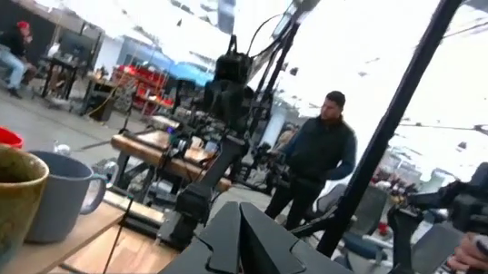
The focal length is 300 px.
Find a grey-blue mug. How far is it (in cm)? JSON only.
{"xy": [67, 187], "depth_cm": 33.2}
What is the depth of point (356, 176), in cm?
73.5
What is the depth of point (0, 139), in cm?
38.1
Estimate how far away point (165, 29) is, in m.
4.896
